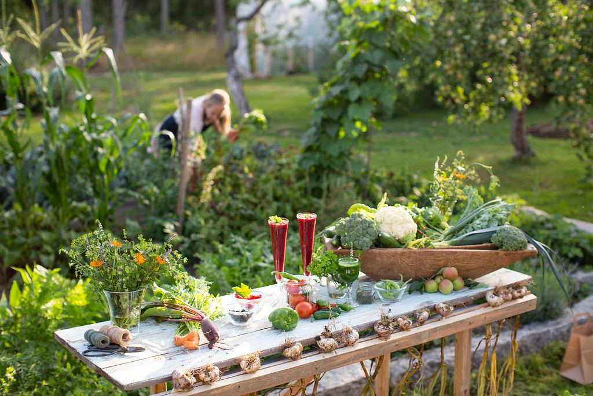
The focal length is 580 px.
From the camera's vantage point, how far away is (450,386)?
120 inches

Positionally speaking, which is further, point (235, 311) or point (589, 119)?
point (589, 119)

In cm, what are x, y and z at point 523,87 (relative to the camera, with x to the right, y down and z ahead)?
(194, -94, 499)

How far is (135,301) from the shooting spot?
6.20ft

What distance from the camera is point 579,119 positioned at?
4.68 m

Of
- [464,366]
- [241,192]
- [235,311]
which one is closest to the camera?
[235,311]

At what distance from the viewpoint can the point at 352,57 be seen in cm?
454

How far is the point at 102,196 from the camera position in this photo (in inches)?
160

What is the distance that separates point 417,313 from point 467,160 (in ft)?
20.3

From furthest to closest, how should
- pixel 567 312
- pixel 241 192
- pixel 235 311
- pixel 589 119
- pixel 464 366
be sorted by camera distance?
pixel 589 119 → pixel 241 192 → pixel 567 312 → pixel 464 366 → pixel 235 311

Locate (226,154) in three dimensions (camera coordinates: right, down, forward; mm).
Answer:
(-559, -348, 4684)

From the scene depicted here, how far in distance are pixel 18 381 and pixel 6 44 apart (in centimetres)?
226

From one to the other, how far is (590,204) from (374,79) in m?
3.26

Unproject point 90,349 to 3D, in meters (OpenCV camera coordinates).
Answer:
(-0.64, 0.47, 1.81)

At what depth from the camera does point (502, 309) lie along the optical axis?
2.31 metres

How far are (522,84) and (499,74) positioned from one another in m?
0.42

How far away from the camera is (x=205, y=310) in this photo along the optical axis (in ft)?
6.64

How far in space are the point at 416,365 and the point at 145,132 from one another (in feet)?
7.47

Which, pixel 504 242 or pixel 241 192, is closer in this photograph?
pixel 504 242

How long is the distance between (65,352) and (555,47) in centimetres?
376

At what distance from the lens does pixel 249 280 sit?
128 inches

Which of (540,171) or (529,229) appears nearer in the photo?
(529,229)

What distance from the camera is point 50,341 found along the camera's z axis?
2.70 metres
